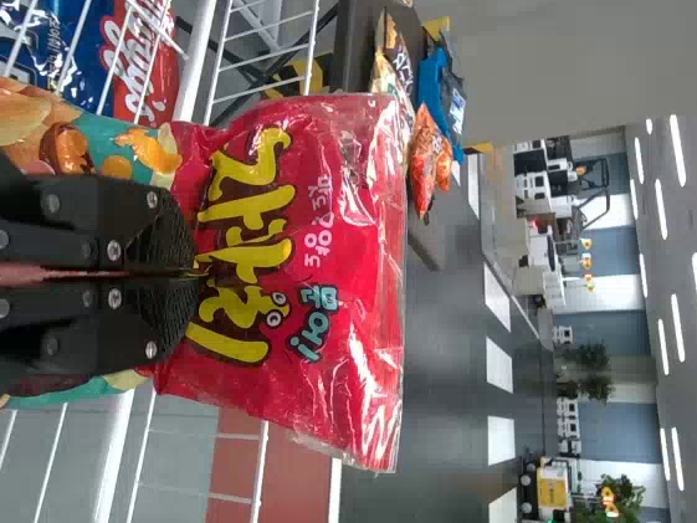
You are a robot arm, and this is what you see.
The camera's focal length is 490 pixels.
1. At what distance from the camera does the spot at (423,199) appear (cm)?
129.6 cm.
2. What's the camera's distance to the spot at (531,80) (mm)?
1831 mm.
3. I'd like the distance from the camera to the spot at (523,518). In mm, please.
6028 mm.
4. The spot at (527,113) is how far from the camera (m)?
2.012 m.
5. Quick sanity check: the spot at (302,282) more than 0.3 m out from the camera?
No.
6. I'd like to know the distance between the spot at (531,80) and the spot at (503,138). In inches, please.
14.8 in.
